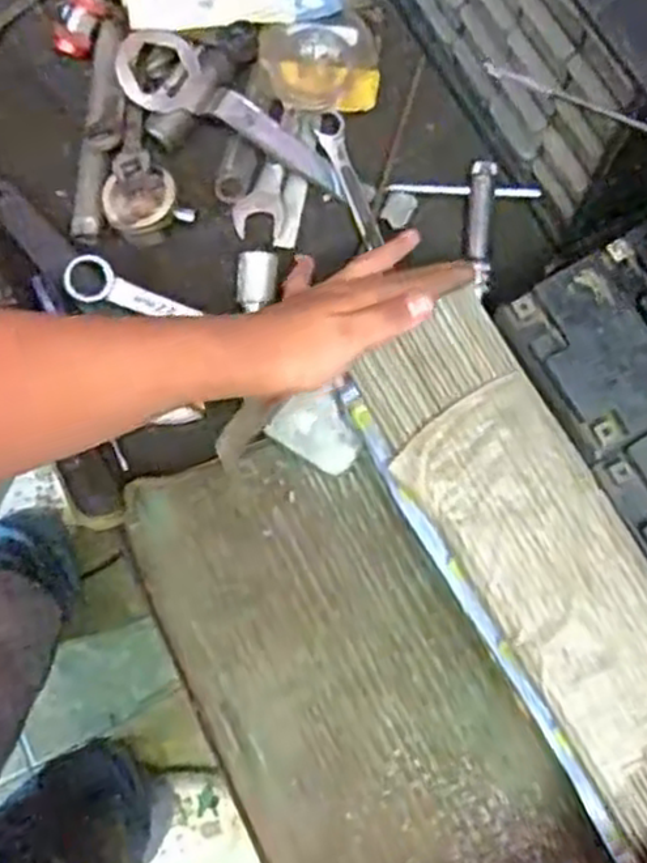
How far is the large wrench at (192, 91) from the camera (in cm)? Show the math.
Edge pixels: (114, 69), (333, 169)
Actual size parallel to the image plane ≈ 18.0 cm
Apparent size = √((333 − 114)² + (169 − 69)²) = 241 px
Focal length ≈ 910 px
Depth = focal length × actual size ÷ apparent size = 910 × 18.0 ÷ 241 = 68.0 cm
